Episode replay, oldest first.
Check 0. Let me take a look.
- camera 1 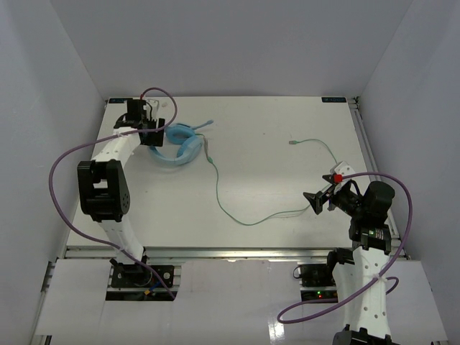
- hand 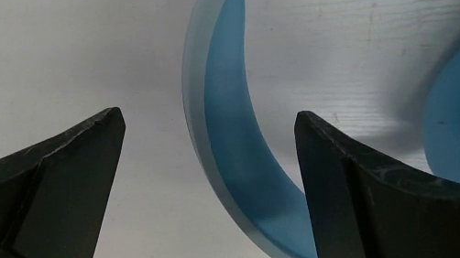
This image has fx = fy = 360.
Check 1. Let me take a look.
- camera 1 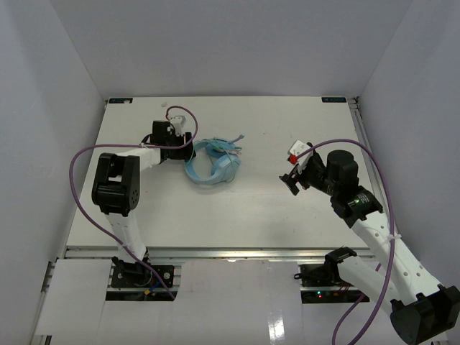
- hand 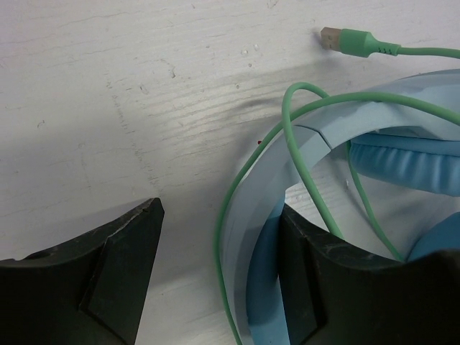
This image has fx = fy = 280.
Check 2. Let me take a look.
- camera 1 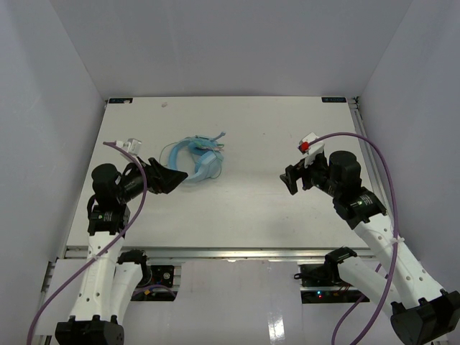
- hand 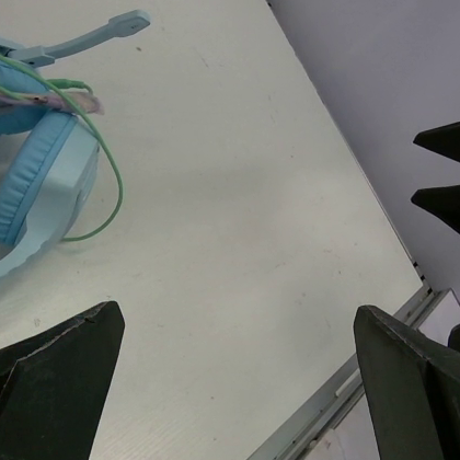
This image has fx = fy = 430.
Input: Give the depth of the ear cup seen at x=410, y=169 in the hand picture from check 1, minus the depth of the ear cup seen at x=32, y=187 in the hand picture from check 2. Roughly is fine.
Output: -17 centimeters
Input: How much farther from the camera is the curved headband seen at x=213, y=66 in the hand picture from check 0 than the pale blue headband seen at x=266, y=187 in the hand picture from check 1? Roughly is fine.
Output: 3 centimeters
